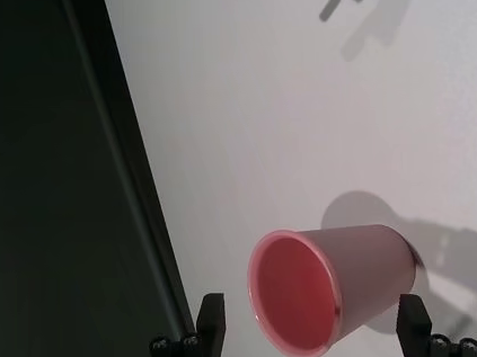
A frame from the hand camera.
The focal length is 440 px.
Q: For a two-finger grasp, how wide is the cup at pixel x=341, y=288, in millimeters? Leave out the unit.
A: 58
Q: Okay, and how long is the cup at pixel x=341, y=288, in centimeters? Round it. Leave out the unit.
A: 9
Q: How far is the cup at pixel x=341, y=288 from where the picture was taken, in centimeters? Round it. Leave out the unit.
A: 21
